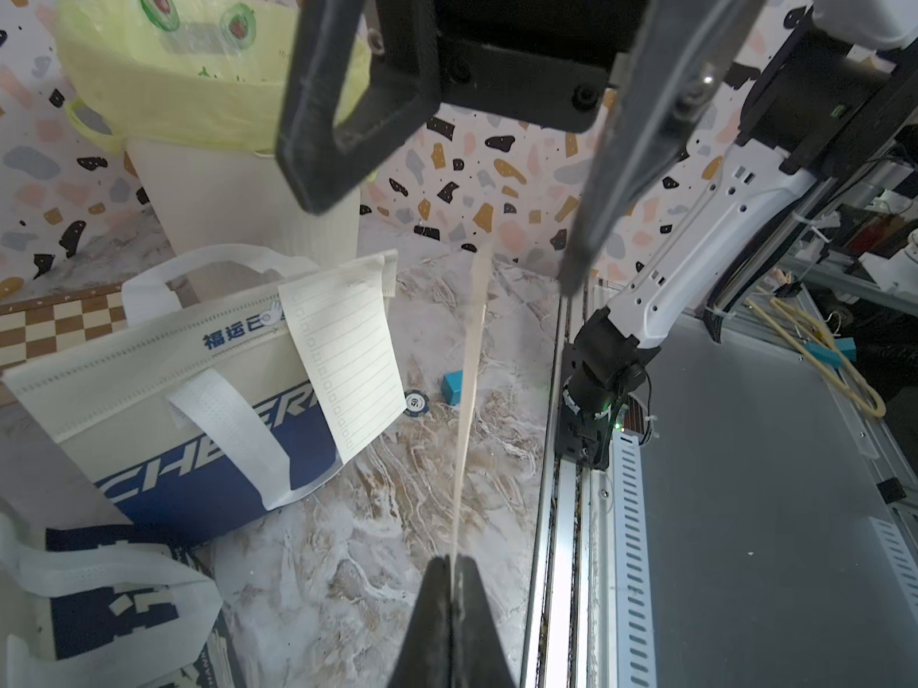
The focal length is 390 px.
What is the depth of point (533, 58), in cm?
11.4
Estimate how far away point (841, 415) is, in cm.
66.3
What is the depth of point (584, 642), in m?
0.38
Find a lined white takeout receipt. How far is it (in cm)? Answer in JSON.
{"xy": [334, 309], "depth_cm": 25.0}
